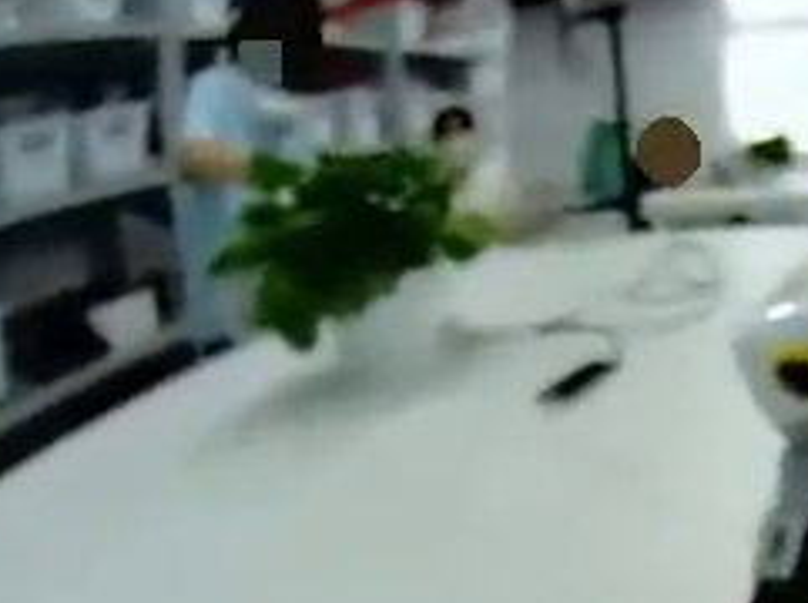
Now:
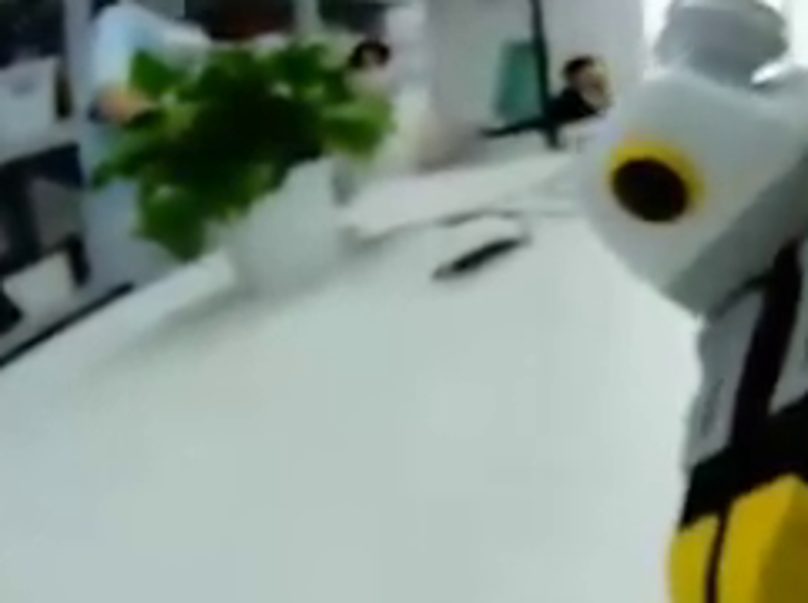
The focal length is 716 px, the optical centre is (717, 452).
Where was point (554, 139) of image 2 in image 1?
[635, 216]
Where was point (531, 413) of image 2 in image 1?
[639, 563]
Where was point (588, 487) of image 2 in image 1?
out of view
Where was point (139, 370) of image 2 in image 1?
[263, 456]
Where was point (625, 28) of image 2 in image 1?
[703, 93]
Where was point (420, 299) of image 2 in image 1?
[529, 421]
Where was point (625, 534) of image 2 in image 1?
out of view
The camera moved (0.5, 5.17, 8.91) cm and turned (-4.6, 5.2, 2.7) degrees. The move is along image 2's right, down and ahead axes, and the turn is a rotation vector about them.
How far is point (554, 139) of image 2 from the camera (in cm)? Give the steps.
Same point in image 1: (635, 216)
Lens distortion: too large to triangulate
Depth by eye ≈ 197.3 cm
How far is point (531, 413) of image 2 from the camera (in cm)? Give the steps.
Same point in image 1: (639, 563)
Lens distortion: small
With the camera's turn undone = (639, 563) rotated by (4.6, -5.2, -2.7) degrees = (577, 511)
Disparity in y = 511 - 413 = 98 px
Pixels from centre = 511 - 452 = 59 px
Depth = (focal length * move down - pixels from centre * move ahead) / disparity = (716 * 5.17 - 59 * 8.91) / 98 = (3701.72 - 525.69) / 98 = 3176.03 / 98 = 32.4 cm
